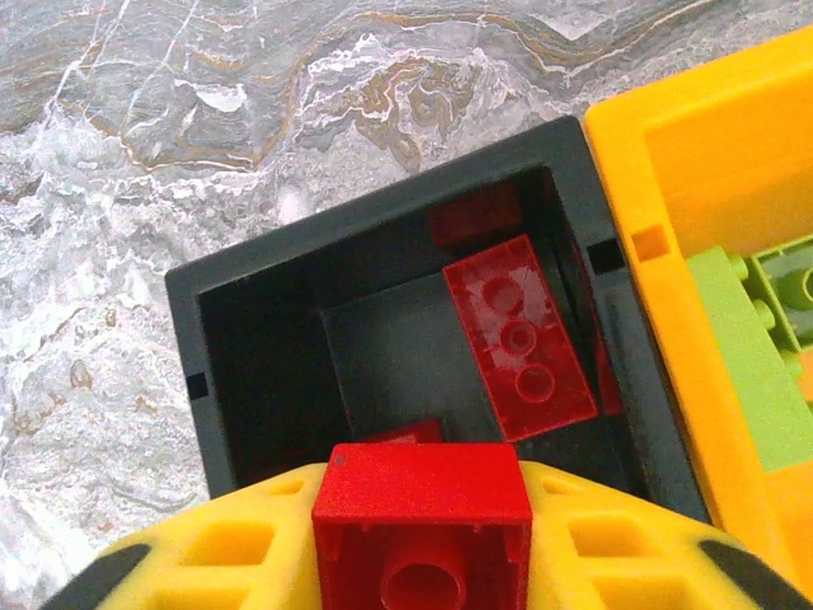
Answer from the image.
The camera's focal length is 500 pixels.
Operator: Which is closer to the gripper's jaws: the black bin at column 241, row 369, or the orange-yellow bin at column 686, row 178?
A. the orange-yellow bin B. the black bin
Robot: B
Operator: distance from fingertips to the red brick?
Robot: 2.2cm.
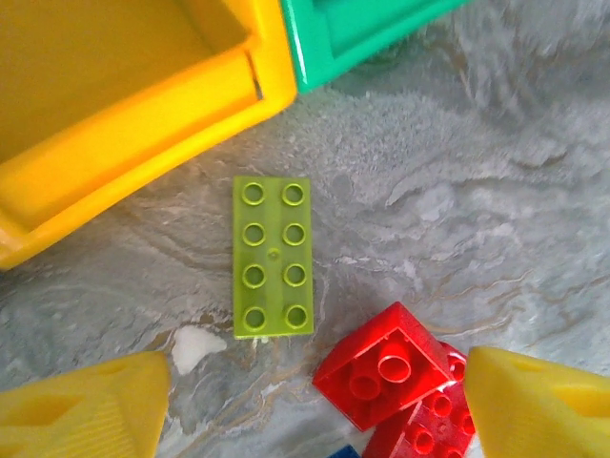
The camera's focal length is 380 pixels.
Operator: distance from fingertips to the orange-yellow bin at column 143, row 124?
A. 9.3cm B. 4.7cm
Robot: A
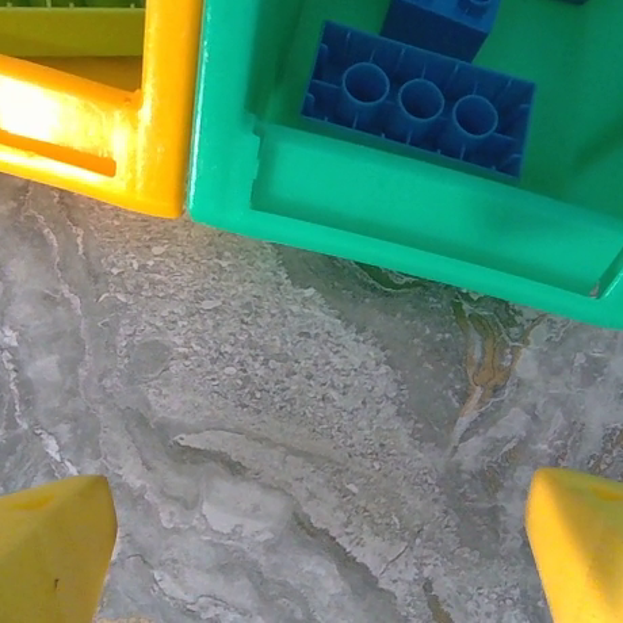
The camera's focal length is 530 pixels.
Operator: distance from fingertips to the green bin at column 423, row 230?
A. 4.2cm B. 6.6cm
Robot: B
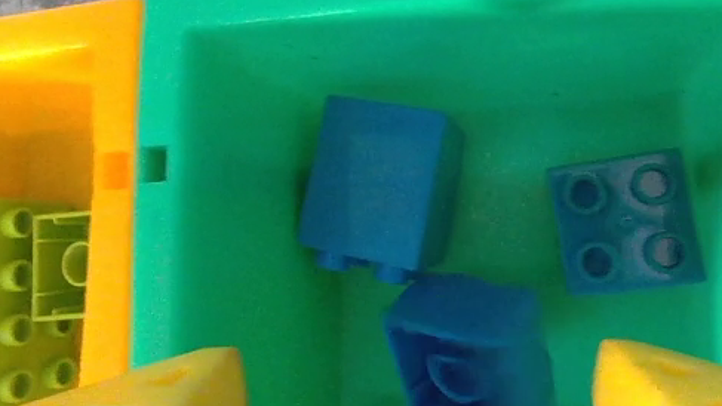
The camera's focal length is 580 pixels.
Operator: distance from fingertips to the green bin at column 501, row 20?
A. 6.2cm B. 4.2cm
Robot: A
